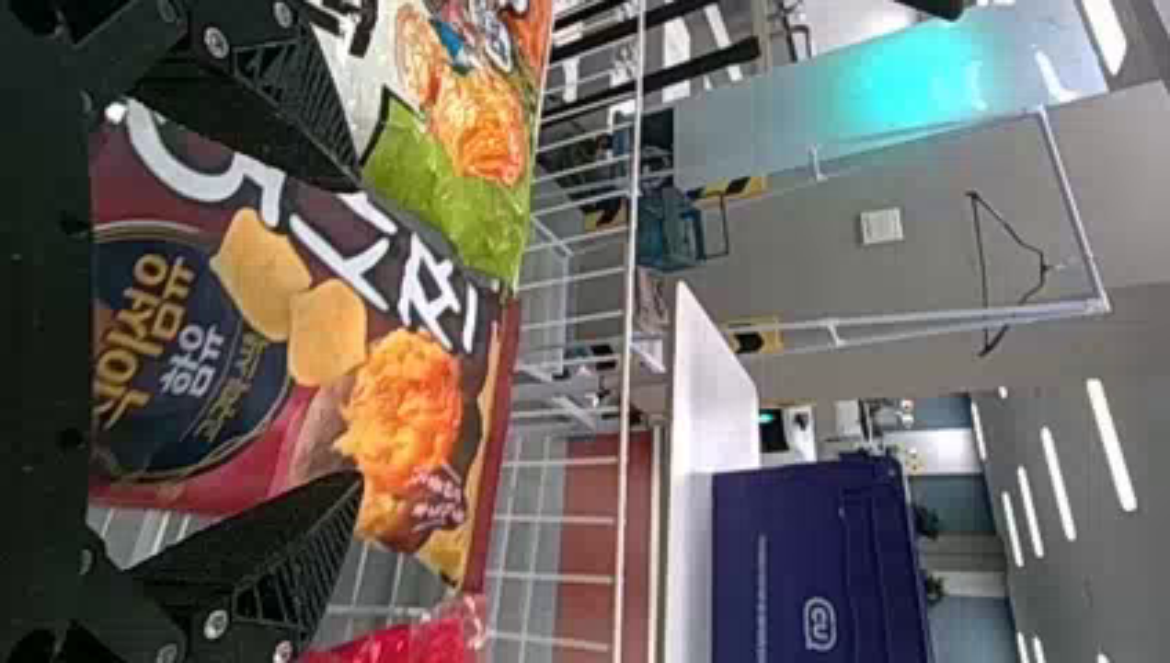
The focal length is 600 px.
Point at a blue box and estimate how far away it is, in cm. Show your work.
Position in the image: (818, 595)
Endpoints: (713, 559), (917, 559)
Apparent size = 917 − 713 = 204 px
True size ≈ 33.1 cm
Depth = focal length × true size ÷ apparent size = 600 × 33.1 ÷ 204 = 97.4 cm
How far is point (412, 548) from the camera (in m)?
0.247
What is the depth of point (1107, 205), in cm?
173.6
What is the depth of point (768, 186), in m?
2.355
